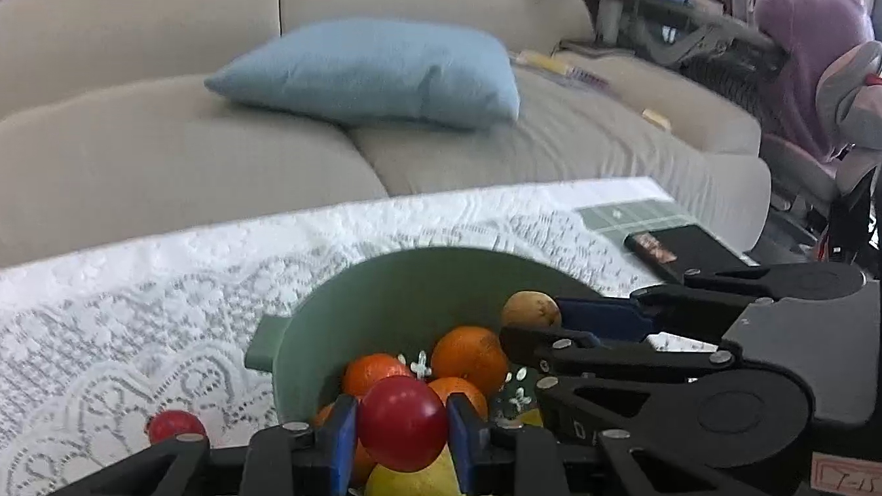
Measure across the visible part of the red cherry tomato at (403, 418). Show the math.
Real span ~ 2.9 cm
Edges: (403, 376), (403, 472)
Span in the image = 472 - 376 = 96 px
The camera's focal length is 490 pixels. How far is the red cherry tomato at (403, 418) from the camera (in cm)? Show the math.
Depth = focal length * real span / span in the image = 490 * 2.9 / 96 = 14.8 cm
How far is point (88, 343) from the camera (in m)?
0.309
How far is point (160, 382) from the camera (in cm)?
29.3
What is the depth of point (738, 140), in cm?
93.6
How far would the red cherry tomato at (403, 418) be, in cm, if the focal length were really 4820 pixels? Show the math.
Depth = focal length * real span / span in the image = 4820 * 2.9 / 96 = 145.6 cm
